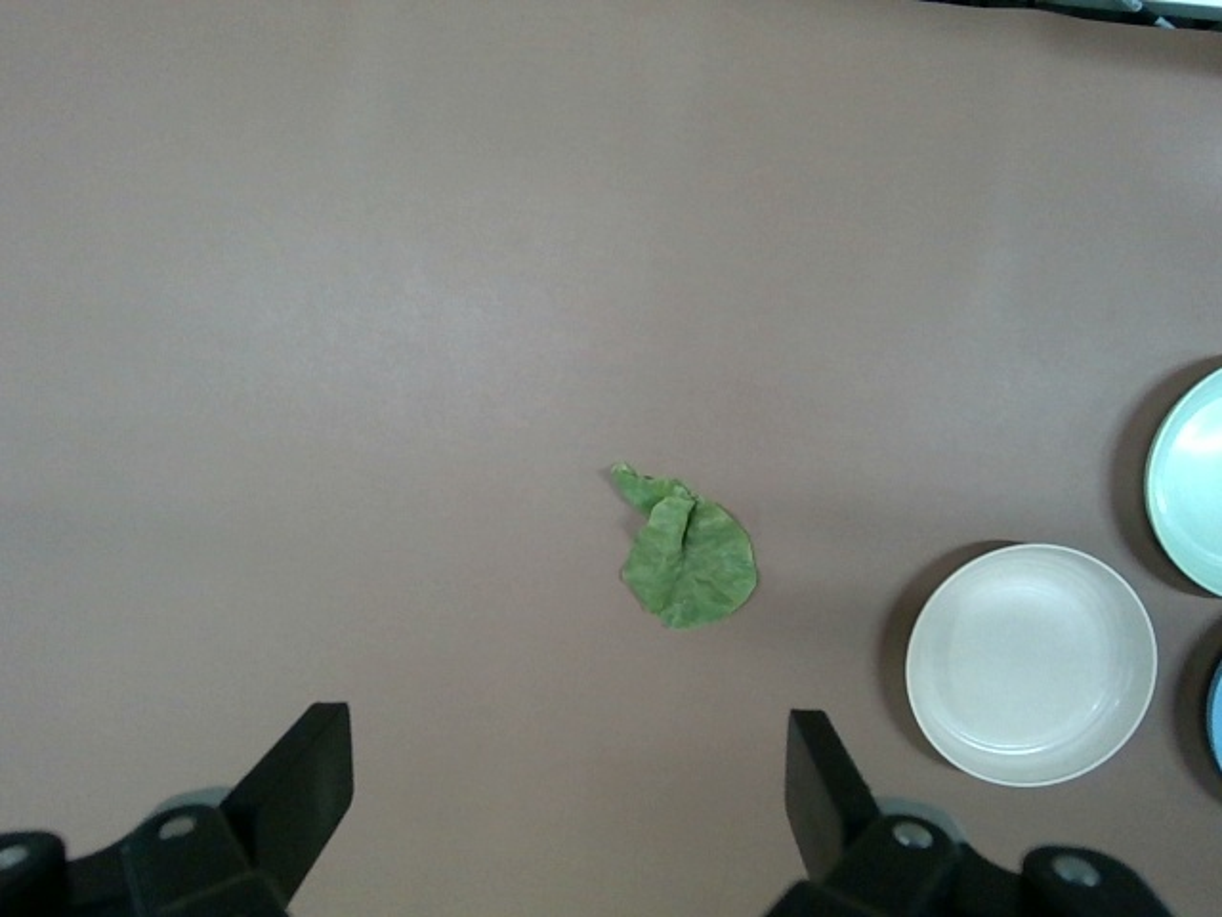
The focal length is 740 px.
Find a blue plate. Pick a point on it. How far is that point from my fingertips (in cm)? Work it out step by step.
Where the fingertips would meet: at (570, 746), depth: about 16.4 cm
Blue plate: at (1186, 453), depth: about 58.2 cm
Forward = object depth - fingertip depth = 58.2 - 16.4 = 41.8 cm
Right of the fingertips: about 46.2 cm
Down from the fingertips: about -7.3 cm
Distance = sqrt(forward^2 + right^2 + down^2) = sqrt(41.8^2 + 46.2^2 + (-7.3)^2) = 62.7 cm
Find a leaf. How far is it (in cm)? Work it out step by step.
Position in the image: (690, 568)
Edge pixels: (681, 482), (695, 624)
Size in pixels = sqrt((695 - 681)^2 + (624 - 482)^2) = 143 px
True size: about 11.8 cm
Depth = focal length * true size / size in pixels = 740 * 11.8 / 143 = 61.1 cm
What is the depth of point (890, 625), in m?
0.608
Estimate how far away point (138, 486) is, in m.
0.610
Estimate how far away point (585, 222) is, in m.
0.586
